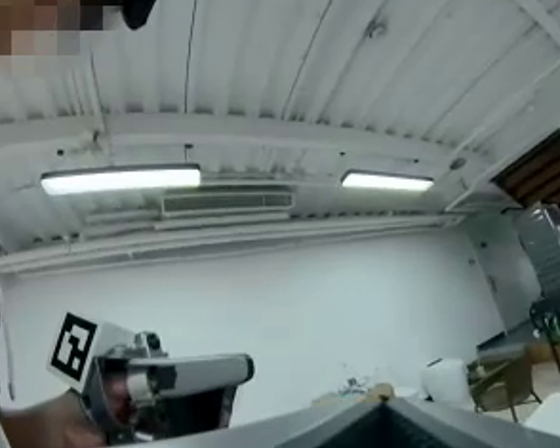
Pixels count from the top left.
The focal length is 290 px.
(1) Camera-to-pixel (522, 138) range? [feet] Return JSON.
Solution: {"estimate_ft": 8.5}
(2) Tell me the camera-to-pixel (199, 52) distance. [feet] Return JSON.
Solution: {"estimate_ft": 5.7}
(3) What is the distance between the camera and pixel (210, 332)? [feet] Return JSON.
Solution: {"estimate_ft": 10.1}
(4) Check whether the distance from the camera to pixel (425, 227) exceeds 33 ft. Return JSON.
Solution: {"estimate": false}
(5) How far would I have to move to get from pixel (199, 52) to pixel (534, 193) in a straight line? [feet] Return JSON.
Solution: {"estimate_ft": 14.7}
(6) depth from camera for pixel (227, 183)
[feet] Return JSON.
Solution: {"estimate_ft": 8.8}
